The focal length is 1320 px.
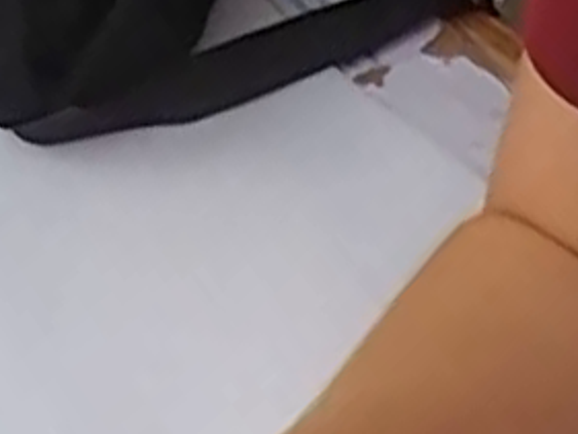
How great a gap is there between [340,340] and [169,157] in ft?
0.320

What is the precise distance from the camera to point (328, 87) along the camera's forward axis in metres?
0.519

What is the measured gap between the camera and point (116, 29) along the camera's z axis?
46.7 centimetres

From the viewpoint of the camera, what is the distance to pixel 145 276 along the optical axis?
0.490 metres

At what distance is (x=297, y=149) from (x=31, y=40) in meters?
0.111

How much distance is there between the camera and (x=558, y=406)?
0.313 metres

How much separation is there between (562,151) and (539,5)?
0.140ft

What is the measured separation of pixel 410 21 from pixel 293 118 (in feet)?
0.232

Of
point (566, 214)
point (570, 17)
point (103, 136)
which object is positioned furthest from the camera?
point (103, 136)

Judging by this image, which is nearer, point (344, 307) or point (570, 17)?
point (570, 17)

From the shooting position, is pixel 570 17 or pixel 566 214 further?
pixel 566 214

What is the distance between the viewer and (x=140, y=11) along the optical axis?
18.67 inches

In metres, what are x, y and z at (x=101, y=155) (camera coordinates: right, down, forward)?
(-0.069, -0.023, 0.485)

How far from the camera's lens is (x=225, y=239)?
50.4 centimetres

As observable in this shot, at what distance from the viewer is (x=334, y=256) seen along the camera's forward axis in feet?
1.691

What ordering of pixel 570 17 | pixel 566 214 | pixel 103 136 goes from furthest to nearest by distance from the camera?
1. pixel 103 136
2. pixel 566 214
3. pixel 570 17

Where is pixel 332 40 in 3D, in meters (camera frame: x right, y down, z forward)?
(0.017, -0.071, 0.524)

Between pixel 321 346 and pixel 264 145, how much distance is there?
0.081m

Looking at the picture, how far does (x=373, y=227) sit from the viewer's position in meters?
0.519

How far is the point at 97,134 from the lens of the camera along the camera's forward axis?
1.592ft

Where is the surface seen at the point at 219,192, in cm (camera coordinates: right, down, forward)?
(-2.7, -0.9, 50.3)

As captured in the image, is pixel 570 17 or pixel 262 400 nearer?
pixel 570 17

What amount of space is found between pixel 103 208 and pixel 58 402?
0.232 ft
